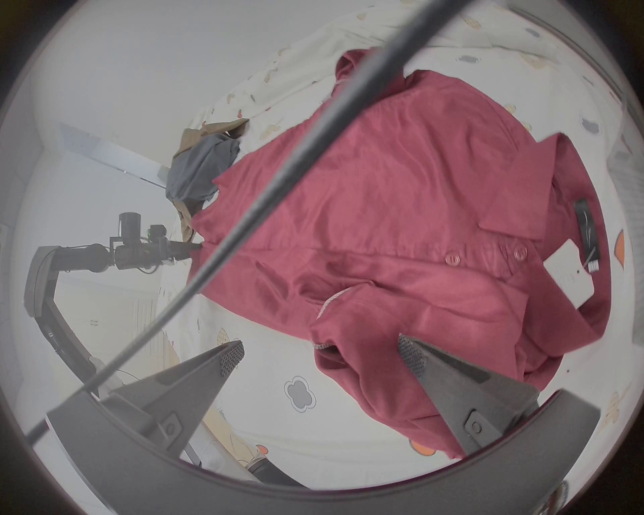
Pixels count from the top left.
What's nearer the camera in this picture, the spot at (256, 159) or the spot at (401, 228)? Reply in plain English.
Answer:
That would be the spot at (401, 228).
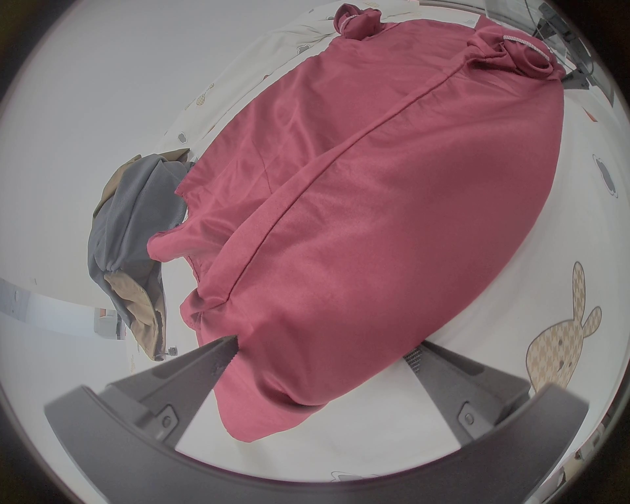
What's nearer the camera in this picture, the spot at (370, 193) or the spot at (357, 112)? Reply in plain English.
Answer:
That would be the spot at (370, 193).
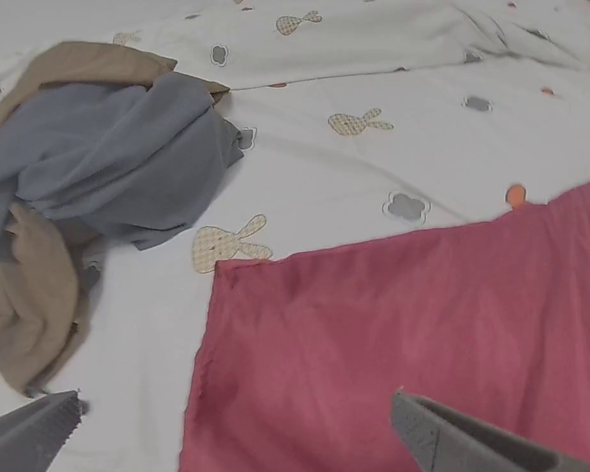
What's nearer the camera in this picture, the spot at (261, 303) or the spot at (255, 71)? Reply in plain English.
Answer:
That would be the spot at (261, 303).
